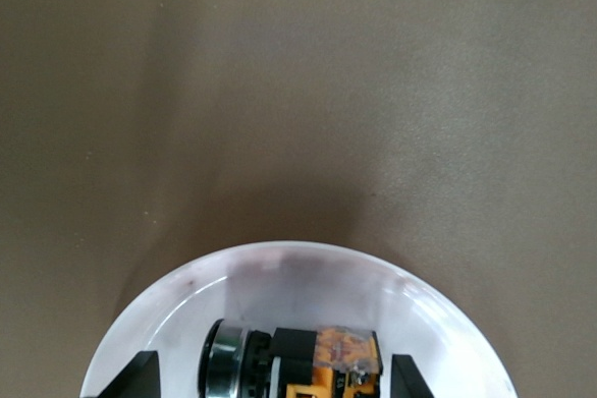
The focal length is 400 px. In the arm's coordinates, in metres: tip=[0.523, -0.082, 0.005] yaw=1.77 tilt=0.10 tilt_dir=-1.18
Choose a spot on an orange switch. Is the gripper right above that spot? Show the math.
Orange switch: at (303, 383)
Going straight down, the gripper lands at: (279, 363)
Offset right in the image ≈ 0.012 m
Offset up in the image ≈ 0.004 m
Image right, in the arm's axes = (cos(yaw), sin(yaw)) = (cos(1.77), sin(1.77)) = (-0.198, 0.980)
Image up, in the arm's axes = (-sin(yaw), cos(yaw)) = (-0.980, -0.198)
Move = offset right × image right + offset up × image up = 0.012 × (-0.198, 0.980) + 0.004 × (-0.980, -0.198) = (-0.006, 0.011) m
Target = tip + move = (0.523, -0.082) + (-0.006, 0.011) = (0.517, -0.071) m
Distance to move = √((-0.006)² + 0.011²) = 0.013 m
Lined up (within 0.02 m)? 0.013 < 0.02, so yes
